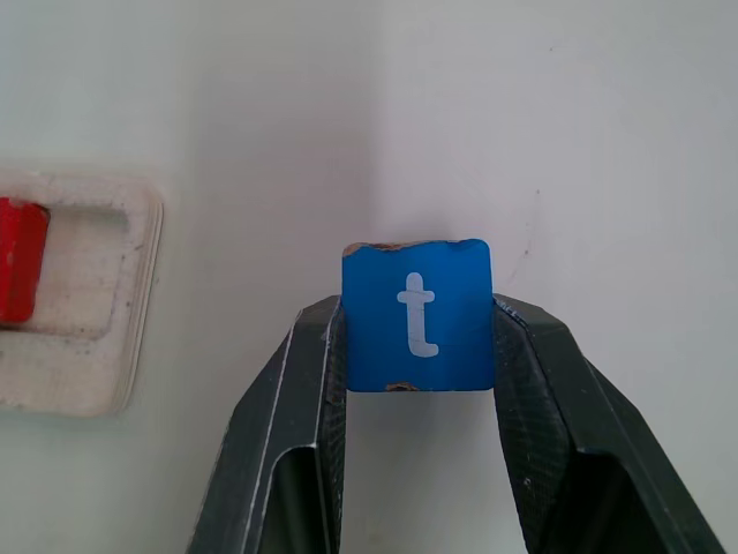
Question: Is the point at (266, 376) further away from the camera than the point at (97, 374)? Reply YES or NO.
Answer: NO.

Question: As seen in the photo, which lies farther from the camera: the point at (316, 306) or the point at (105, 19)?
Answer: point at (105, 19)

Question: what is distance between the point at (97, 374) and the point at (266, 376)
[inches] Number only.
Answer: 2.6

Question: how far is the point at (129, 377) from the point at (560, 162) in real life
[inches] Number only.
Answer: 4.8

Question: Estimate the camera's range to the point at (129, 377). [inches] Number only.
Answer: 4.4

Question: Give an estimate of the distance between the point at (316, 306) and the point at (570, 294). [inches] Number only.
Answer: 2.5

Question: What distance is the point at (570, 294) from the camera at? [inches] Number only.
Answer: 4.4

